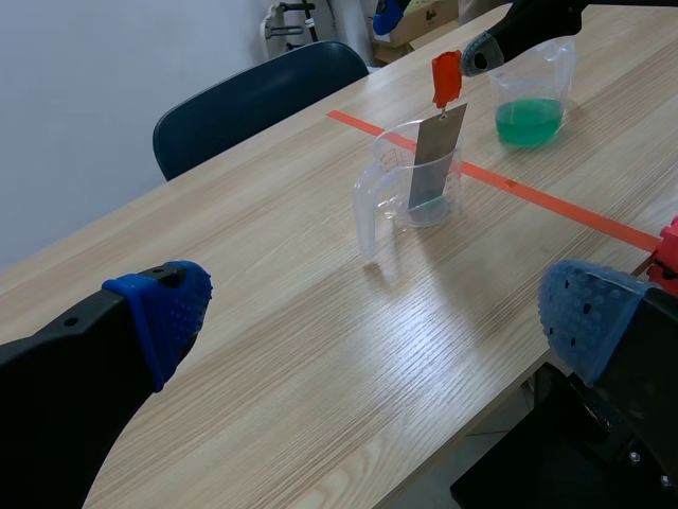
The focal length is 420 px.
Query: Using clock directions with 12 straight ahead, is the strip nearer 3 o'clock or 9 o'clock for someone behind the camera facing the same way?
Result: 3 o'clock
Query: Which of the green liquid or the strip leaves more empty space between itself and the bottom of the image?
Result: the green liquid
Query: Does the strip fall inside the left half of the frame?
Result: no
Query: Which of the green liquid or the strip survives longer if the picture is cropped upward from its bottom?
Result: the green liquid
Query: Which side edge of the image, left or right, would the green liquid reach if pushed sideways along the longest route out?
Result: left
